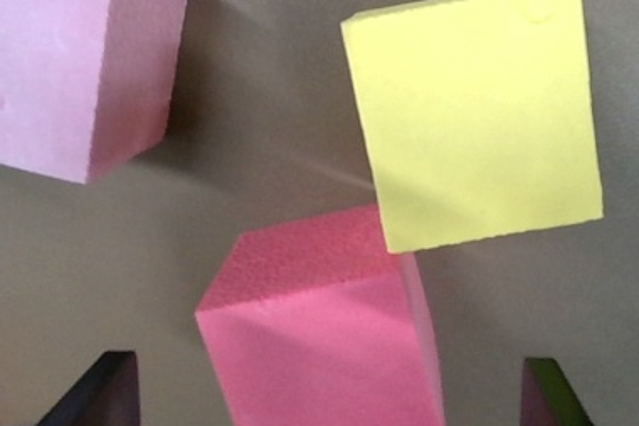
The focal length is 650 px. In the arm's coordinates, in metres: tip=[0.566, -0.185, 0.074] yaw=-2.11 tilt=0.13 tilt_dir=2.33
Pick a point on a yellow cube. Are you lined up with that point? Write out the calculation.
Yellow cube: pixel (476, 113)
Going straight down, the gripper lands at: (338, 344)
Gap right in the picture ≈ 0.038 m
Gap up in the picture ≈ 0.067 m
Picture right, in the arm's axes = (cos(yaw), sin(yaw)) = (cos(-2.11), sin(-2.11)) = (-0.513, -0.858)
Picture up, in the arm's axes = (-sin(yaw), cos(yaw)) = (0.858, -0.513)
Move = gap right × picture right + gap up × picture up = 0.038 × (-0.513, -0.858) + 0.067 × (0.858, -0.513) = (0.038, -0.067) m
New position = tip + move = (0.566, -0.185) + (0.038, -0.067) = (0.604, -0.252) m
Distance to move = √(0.038² + (-0.067)²) = 0.077 m
Lined up (within 0.02 m)? 0.077 ≥ 0.02, so no
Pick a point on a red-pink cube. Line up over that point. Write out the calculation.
Red-pink cube: pixel (325, 364)
Going straight down, the gripper lands at: (338, 344)
Gap right in the picture ≈ -0.004 m
Gap up in the picture ≈ -0.007 m
Picture right, in the arm's axes = (cos(yaw), sin(yaw)) = (cos(-2.11), sin(-2.11)) = (-0.513, -0.858)
Picture up, in the arm's axes = (-sin(yaw), cos(yaw)) = (0.858, -0.513)
Move = gap right × picture right + gap up × picture up = -0.004 × (-0.513, -0.858) + (-0.007) × (0.858, -0.513) = (-0.004, 0.007) m
New position = tip + move = (0.566, -0.185) + (-0.004, 0.007) = (0.562, -0.178) m
Distance to move = √((-0.004)² + 0.007²) = 0.008 m
Lined up already (within 0.02 m)? 0.008 < 0.02, so yes
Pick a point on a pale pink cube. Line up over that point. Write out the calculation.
Pale pink cube: pixel (22, 47)
Going straight down, the gripper lands at: (338, 344)
Gap right in the picture ≈ -0.081 m
Gap up in the picture ≈ 0.086 m
Picture right, in the arm's axes = (cos(yaw), sin(yaw)) = (cos(-2.11), sin(-2.11)) = (-0.513, -0.858)
Picture up, in the arm's axes = (-sin(yaw), cos(yaw)) = (0.858, -0.513)
Move = gap right × picture right + gap up × picture up = -0.081 × (-0.513, -0.858) + 0.086 × (0.858, -0.513) = (0.115, 0.025) m
New position = tip + move = (0.566, -0.185) + (0.115, 0.025) = (0.681, -0.160) m
Distance to move = √(0.115² + 0.025²) = 0.118 m
Lined up already (within 0.02 m)? 0.118 ≥ 0.02, so no
